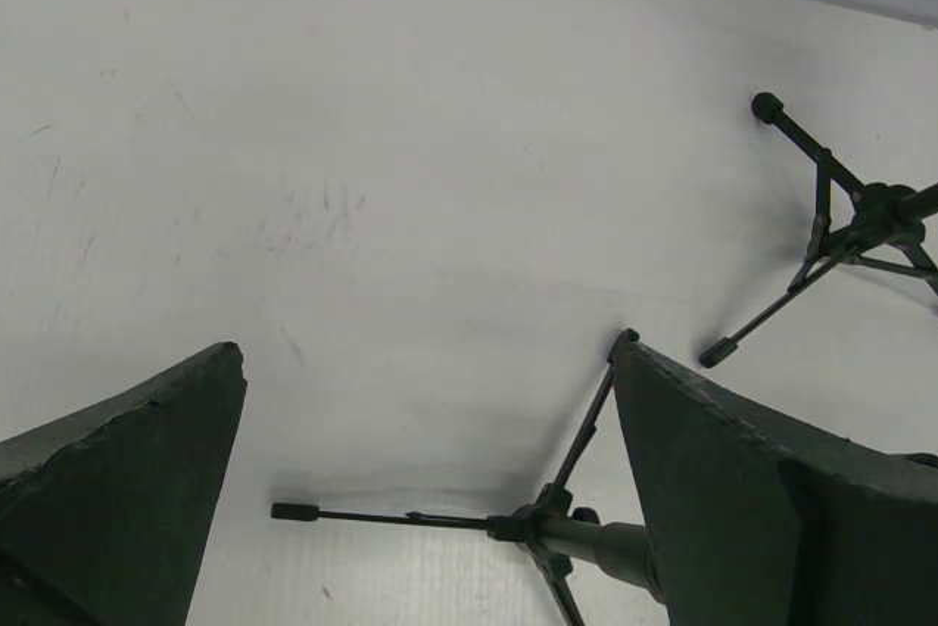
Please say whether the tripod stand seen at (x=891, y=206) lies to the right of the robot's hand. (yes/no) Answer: yes
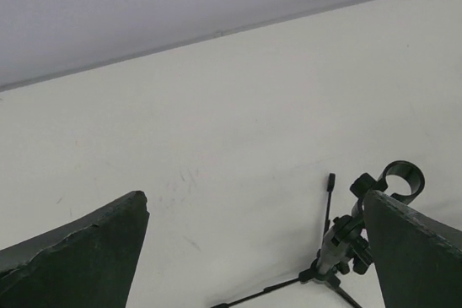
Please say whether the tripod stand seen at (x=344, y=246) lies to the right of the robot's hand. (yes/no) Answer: yes
